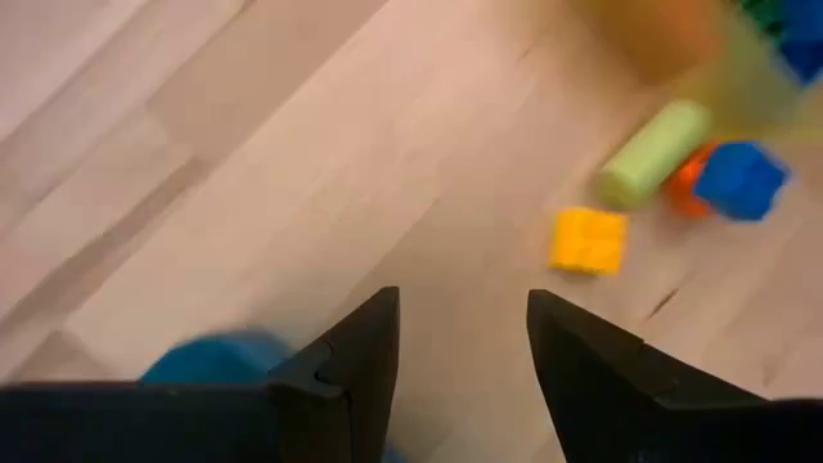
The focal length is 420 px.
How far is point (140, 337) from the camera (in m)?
0.208
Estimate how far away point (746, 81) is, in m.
0.208
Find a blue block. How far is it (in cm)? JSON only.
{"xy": [745, 178], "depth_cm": 21.1}
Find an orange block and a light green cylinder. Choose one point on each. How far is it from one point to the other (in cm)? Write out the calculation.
Orange block: pixel (590, 241), depth ≈ 22.2 cm
Light green cylinder: pixel (655, 153), depth ≈ 22.0 cm
Gap across the image ≈ 5.8 cm
Depth gap = 22.2 - 22.0 = 0.2 cm
Total distance = sqrt(gap across the image^2 + depth gap^2) = sqrt(5.8^2 + 0.2^2) = 5.8 cm
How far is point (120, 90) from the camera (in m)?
0.206
